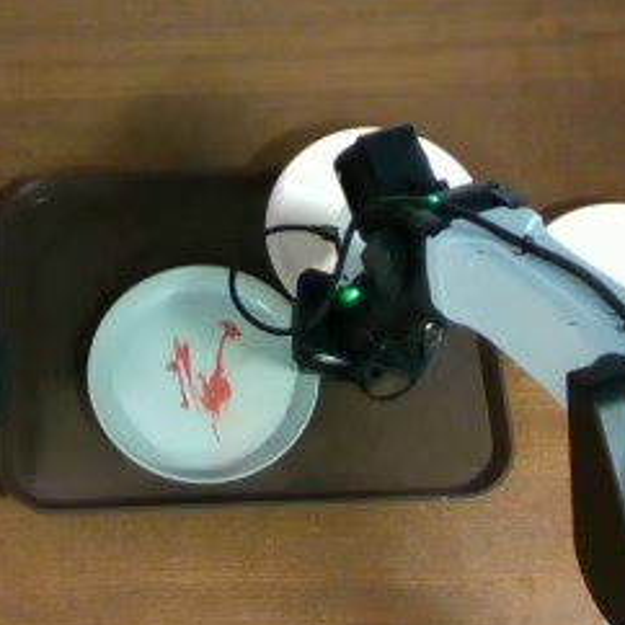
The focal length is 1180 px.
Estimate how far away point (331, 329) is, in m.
0.849
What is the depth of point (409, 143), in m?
0.772
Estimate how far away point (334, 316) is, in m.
0.846
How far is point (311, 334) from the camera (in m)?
0.842
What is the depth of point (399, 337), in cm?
81.1
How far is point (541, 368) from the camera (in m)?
0.592
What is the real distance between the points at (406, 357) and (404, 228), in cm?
18.5
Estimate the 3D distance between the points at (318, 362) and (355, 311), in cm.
5.3
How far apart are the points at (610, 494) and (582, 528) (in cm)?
4.3
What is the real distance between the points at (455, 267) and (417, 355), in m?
0.219
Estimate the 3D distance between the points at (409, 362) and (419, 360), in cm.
0.9
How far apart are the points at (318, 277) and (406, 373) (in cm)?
9.4
